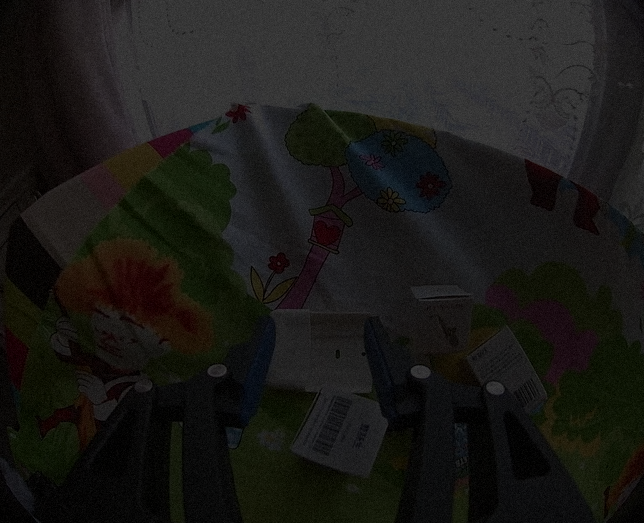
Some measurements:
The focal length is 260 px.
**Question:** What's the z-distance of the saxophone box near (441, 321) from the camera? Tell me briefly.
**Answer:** 15.5 cm, roughly.

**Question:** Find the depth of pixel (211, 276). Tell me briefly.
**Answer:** About 19.5 cm from the camera.

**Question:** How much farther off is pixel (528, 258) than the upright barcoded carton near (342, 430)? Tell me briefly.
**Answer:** Just about 7.3 cm.

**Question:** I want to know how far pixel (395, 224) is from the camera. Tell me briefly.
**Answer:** Maybe 20.5 cm.

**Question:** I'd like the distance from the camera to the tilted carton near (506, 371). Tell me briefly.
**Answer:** That's 13.1 cm.

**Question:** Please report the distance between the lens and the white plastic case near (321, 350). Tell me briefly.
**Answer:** The camera is 19.8 cm from the white plastic case near (321, 350).

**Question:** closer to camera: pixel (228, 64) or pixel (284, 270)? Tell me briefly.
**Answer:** The nearer one is pixel (284, 270).

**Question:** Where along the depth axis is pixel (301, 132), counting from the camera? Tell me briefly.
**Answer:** 24.6 cm, roughly.

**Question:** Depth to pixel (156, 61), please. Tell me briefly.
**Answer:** Approximately 24.2 cm.

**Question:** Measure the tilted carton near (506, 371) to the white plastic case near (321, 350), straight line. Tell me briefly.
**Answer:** Roughly 14.2 cm in a straight line.

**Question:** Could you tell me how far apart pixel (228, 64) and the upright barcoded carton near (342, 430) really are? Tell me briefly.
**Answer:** The distance is about 42.7 cm.

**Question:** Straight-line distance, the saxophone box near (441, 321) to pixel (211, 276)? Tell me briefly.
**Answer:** It comes to 17.4 cm.

